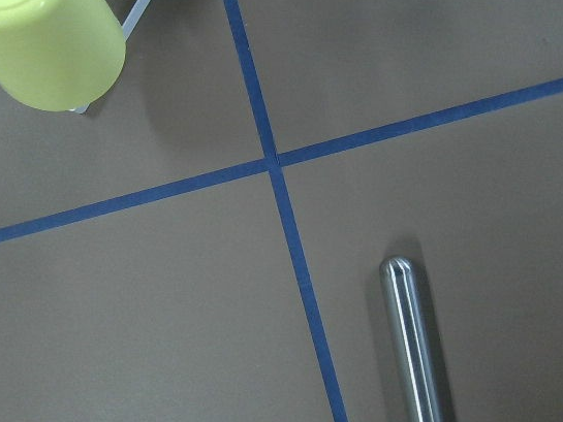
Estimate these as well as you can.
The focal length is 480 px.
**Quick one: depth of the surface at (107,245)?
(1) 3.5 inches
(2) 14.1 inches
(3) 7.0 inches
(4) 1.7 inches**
(2)

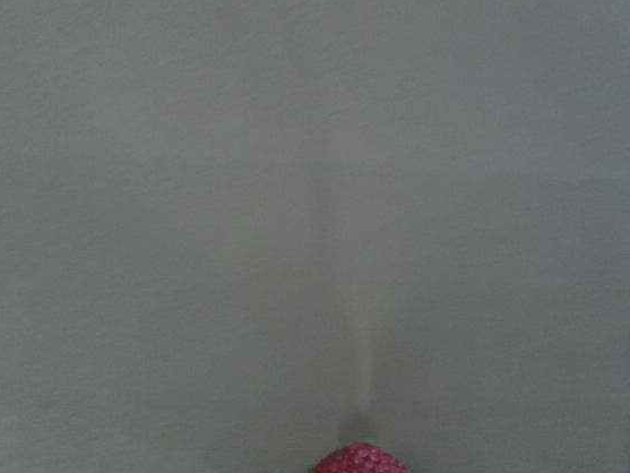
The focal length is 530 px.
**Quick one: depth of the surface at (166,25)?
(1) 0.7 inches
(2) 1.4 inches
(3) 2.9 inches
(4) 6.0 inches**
(4)

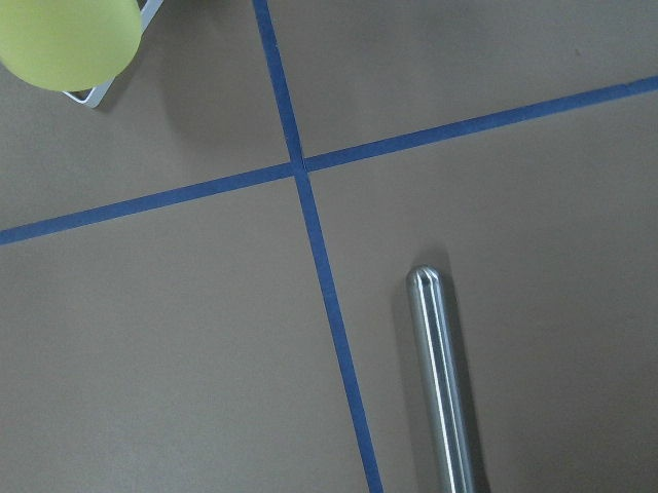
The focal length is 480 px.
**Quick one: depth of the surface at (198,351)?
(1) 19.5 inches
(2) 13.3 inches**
(2)

